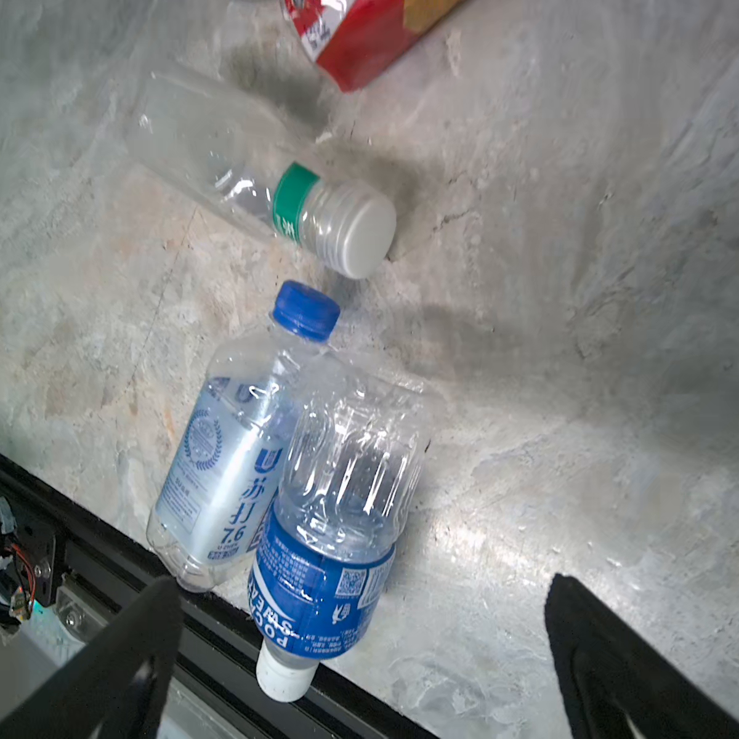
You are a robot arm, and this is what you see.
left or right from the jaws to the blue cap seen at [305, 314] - Left
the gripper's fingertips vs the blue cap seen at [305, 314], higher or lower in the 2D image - Lower
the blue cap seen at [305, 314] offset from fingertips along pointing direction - 0.13 m
